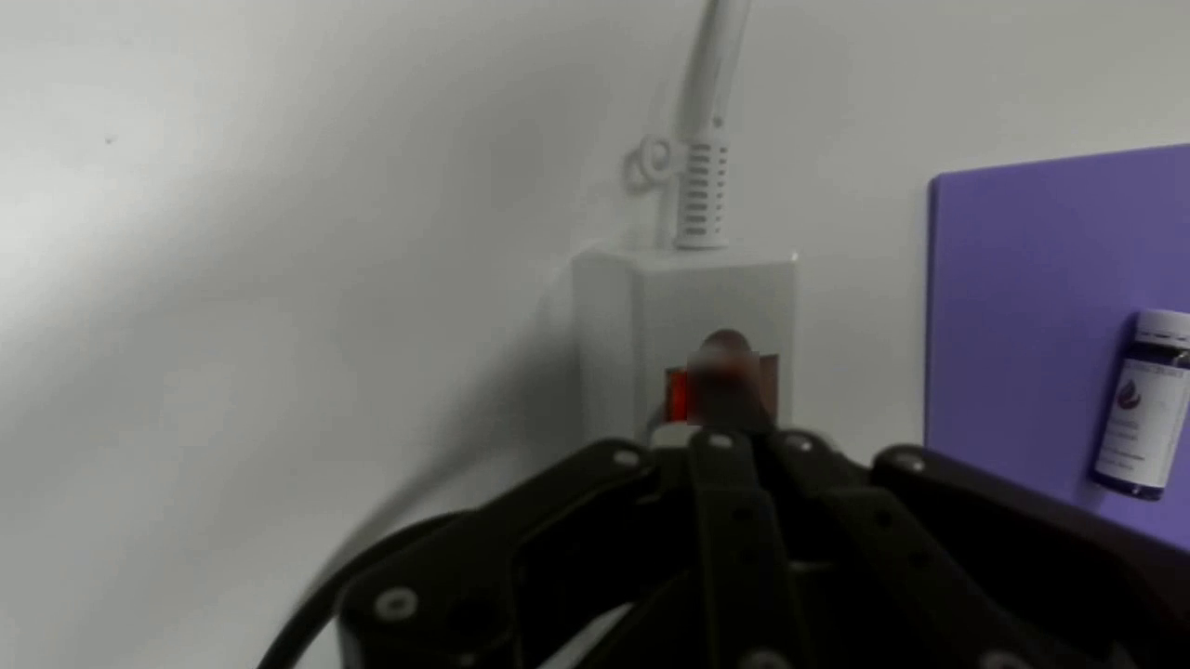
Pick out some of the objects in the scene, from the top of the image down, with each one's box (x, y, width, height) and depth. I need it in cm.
- purple board: [925, 146, 265, 403]; 27.1 cm
- white power strip: [575, 247, 222, 196]; 16.6 cm
- small dark bottle: [1091, 310, 99, 191]; 28.3 cm

